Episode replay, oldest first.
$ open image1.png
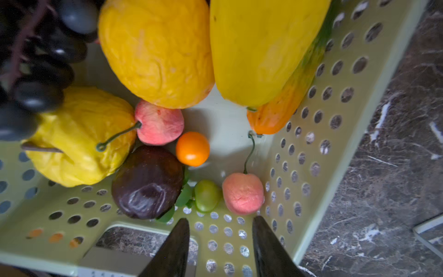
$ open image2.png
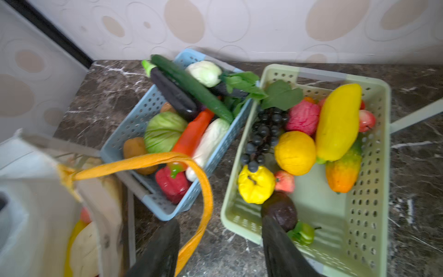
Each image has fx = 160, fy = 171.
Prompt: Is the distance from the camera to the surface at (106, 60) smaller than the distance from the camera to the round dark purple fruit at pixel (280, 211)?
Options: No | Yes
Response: No

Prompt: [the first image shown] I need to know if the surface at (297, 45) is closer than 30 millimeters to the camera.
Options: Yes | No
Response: No

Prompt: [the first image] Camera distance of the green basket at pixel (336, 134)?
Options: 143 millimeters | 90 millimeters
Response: 90 millimeters

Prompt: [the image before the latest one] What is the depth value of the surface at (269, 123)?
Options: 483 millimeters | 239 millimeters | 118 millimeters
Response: 118 millimeters

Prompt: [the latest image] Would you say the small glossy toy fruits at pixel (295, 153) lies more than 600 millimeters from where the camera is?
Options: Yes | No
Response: No

